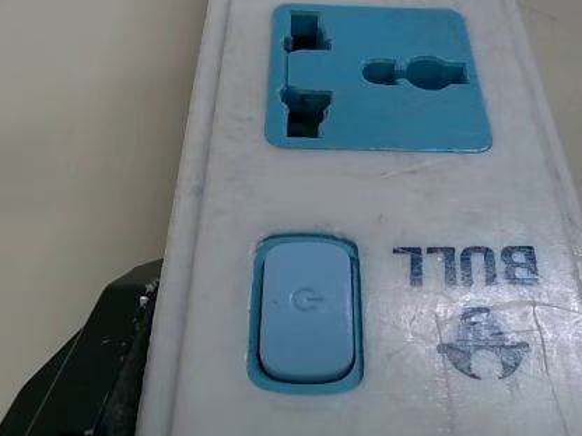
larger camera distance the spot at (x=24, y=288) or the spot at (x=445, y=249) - the spot at (x=24, y=288)
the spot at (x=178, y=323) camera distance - 64 mm
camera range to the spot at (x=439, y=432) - 59 mm
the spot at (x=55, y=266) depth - 108 mm
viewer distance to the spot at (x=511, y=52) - 91 mm
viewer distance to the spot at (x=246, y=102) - 84 mm
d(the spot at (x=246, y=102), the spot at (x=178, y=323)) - 36 mm
